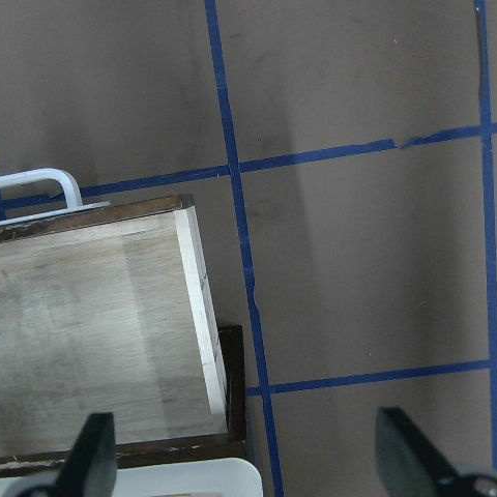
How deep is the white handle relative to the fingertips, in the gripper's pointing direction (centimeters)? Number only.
17.7

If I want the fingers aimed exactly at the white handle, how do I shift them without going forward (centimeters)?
left 13.4 / up 9.2

